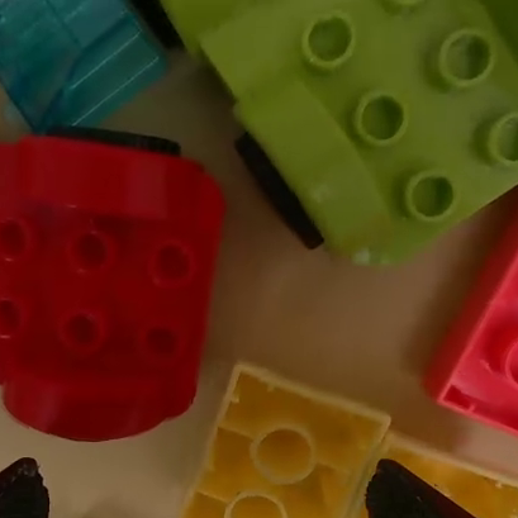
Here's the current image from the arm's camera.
Along the gripper's forward direction, how far do the fingertips have left to the yellow blocks near [274, 488]?
0.7 cm
Would the gripper have to move left or right to meet the yellow blocks near [274, 488]?
right
In the eye-in-hand camera, how far vertically is the yellow blocks near [274, 488] from the gripper's approach line?
0.7 cm down
